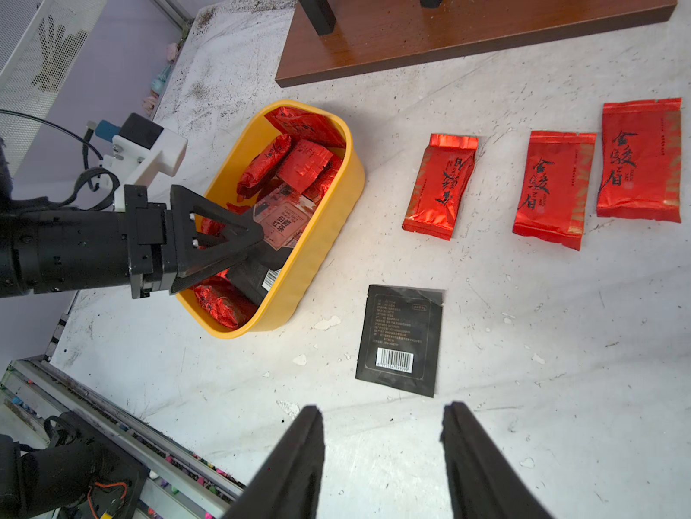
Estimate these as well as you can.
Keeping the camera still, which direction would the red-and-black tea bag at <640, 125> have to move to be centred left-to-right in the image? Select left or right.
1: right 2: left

2

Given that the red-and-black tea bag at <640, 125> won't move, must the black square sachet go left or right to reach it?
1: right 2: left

1

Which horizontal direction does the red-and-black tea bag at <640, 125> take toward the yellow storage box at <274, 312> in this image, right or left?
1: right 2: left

2

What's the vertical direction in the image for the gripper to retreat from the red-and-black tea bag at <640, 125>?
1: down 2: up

1

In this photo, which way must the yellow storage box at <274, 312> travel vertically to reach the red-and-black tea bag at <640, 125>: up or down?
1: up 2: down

1

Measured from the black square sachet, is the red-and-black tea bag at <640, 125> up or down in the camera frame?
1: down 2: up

2

